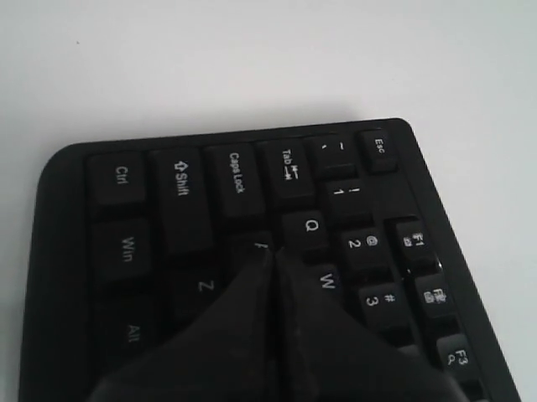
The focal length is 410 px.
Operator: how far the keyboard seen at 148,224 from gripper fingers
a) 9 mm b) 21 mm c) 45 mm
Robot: c)
